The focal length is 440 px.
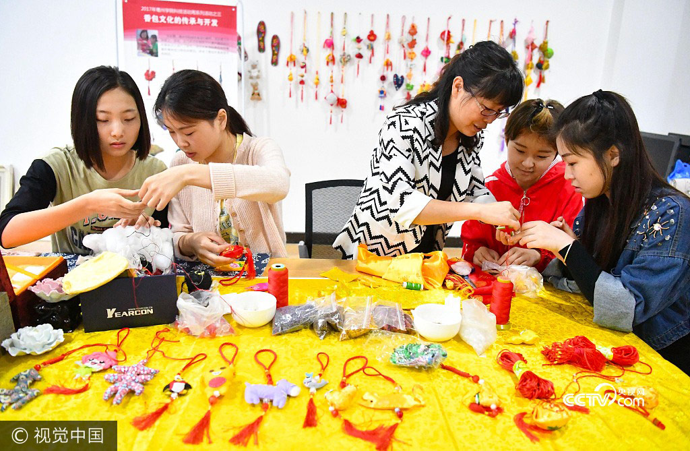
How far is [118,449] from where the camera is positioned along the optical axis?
31.6 inches

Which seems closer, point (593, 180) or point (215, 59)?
point (593, 180)

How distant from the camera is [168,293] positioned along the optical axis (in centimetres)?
121

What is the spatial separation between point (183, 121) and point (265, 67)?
231cm

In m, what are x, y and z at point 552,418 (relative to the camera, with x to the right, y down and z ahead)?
(0.41, 0.38, 0.87)

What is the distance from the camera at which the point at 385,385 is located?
995mm

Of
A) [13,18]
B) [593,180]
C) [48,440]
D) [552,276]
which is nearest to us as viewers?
[48,440]

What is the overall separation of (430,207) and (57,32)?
11.5 ft

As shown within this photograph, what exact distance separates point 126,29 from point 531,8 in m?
3.26

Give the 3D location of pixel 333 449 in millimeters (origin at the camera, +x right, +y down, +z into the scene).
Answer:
(-20, 412, 814)

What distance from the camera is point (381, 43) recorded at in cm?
365

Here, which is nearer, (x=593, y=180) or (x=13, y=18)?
(x=593, y=180)

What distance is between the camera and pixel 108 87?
5.20 feet

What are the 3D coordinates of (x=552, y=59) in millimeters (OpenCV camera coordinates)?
(1777, -1417, 3785)

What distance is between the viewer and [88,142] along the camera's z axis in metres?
1.61

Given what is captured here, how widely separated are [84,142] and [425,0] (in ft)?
9.68

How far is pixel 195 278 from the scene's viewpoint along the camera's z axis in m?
1.39

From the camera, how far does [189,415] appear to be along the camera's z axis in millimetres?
884

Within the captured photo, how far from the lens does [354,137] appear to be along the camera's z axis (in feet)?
12.7

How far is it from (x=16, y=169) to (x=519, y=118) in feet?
13.0

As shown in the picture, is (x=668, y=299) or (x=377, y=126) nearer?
(x=668, y=299)

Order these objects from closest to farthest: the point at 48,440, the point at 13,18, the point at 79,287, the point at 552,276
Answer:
the point at 48,440 < the point at 79,287 < the point at 552,276 < the point at 13,18

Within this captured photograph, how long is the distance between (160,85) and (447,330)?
3.25m
